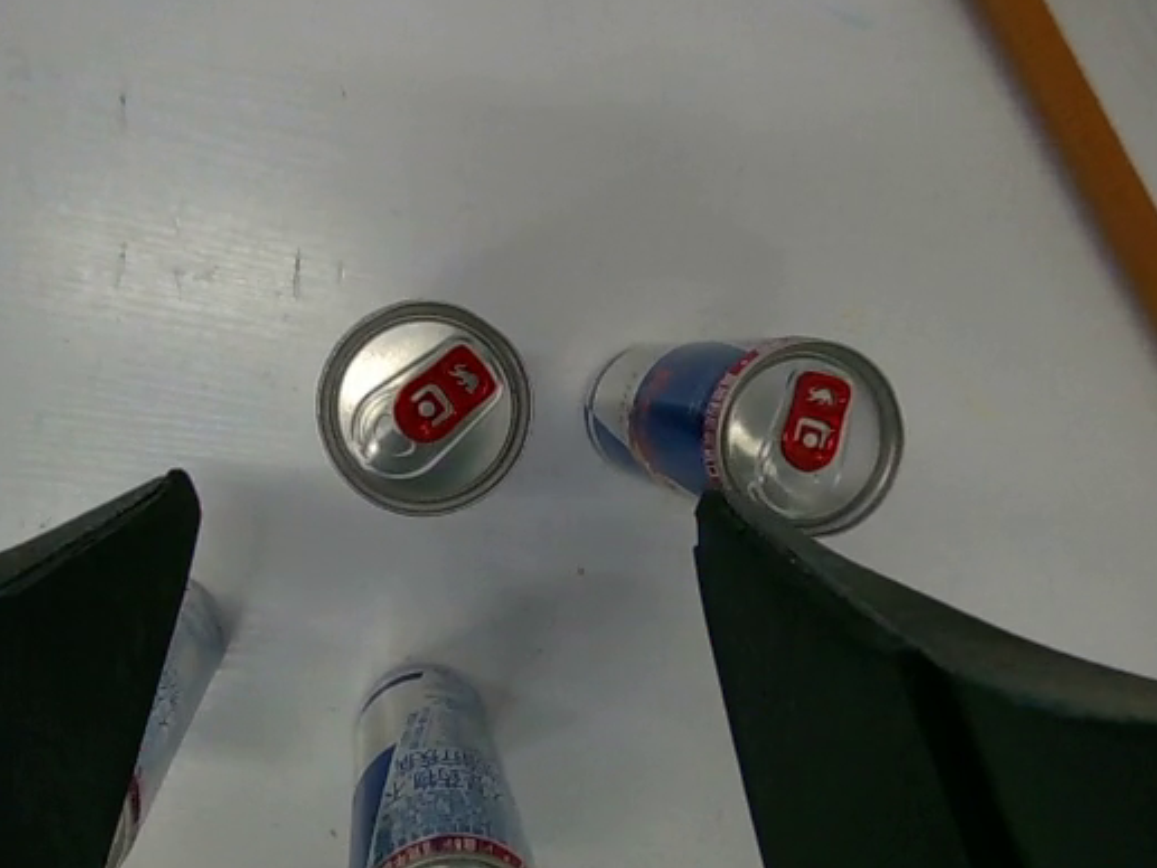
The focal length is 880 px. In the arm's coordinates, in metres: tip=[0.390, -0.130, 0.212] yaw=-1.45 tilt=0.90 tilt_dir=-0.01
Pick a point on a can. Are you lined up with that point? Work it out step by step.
Can: pixel (424, 392)
Going straight down, the gripper lands at: (411, 476)
Error right in the picture ≈ 0.002 m
Error up in the picture ≈ 0.020 m
Picture right, in the arm's axes = (cos(yaw), sin(yaw)) = (cos(-1.45), sin(-1.45)) = (0.121, -0.993)
Picture up, in the arm's axes = (-sin(yaw), cos(yaw)) = (0.993, 0.121)
Move = error right × picture right + error up × picture up = 0.002 × (0.121, -0.993) + 0.020 × (0.993, 0.121) = (0.020, 0.000) m
New position = tip + move = (0.390, -0.130) + (0.020, 0.000) = (0.410, -0.130) m
Distance to move = √(0.020² + 0.000²) = 0.02000 m
Lined up (within 0.02 m)? 0.02000 ≥ 0.02, so no
